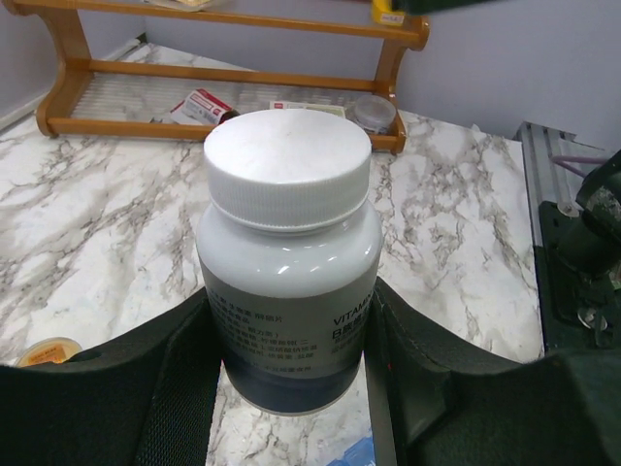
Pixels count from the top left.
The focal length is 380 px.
1. Give me the depth of the spot at x=105, y=201. (Unit: centimeters) Digits only.
44
2. Who's farther from the camera here, the spot at x=157, y=56 or the spot at x=137, y=412?
spot at x=157, y=56
3. Order the spot at x=561, y=234 and the spot at x=41, y=276 by distance to the camera: which is closest?
spot at x=41, y=276
4. Please tell me the depth of the spot at x=249, y=149 as seen from the camera. (Unit: centimeters) Digits only.
8
5. What is the depth value of the spot at x=103, y=295, in centimeters? Digits only.
36
6. What's the spatial distance between the spot at x=105, y=201 and the spot at x=103, y=295, in centimeters? Digits only.
13
7. I want to know how far the spot at x=157, y=56 is from the spot at x=249, y=149. (Unit: centimeters) Digits only.
73
